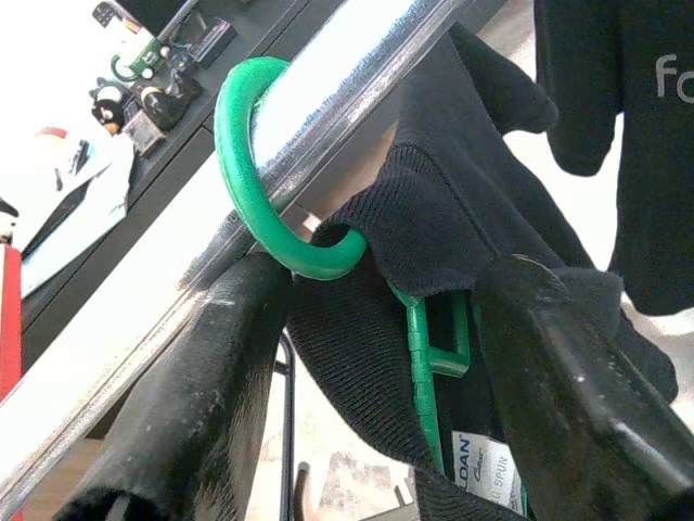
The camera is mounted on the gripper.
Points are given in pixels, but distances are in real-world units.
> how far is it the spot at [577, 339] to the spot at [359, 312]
0.053 meters
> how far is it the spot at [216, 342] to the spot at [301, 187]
0.041 meters
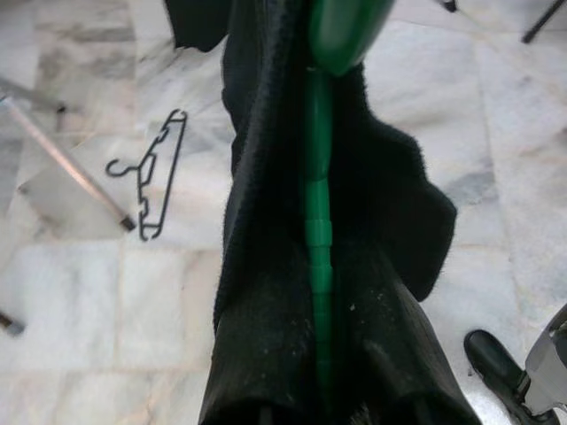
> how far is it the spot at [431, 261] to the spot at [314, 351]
0.065 meters
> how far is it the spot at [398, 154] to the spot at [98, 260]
0.865 meters
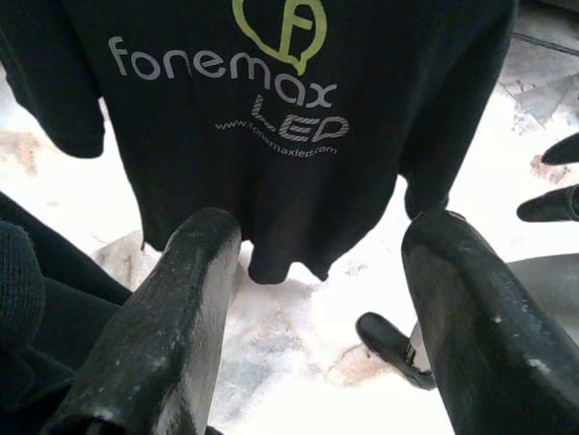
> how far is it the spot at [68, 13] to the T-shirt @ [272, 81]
0.162 meters
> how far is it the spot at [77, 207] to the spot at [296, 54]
0.736 meters
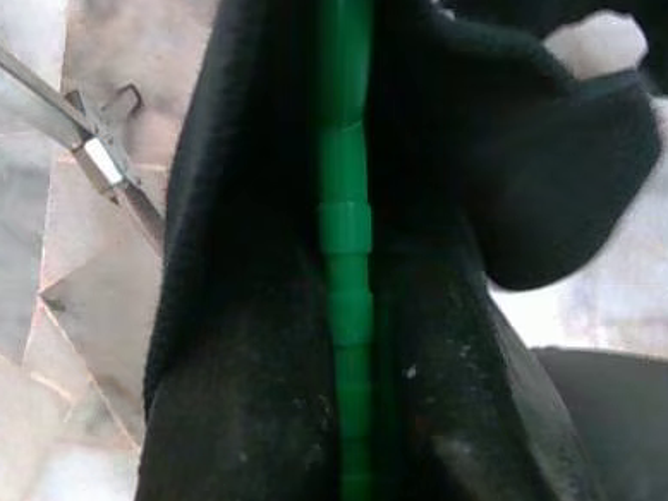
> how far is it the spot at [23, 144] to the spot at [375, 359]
0.844 meters
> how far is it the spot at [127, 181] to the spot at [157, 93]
0.377 meters
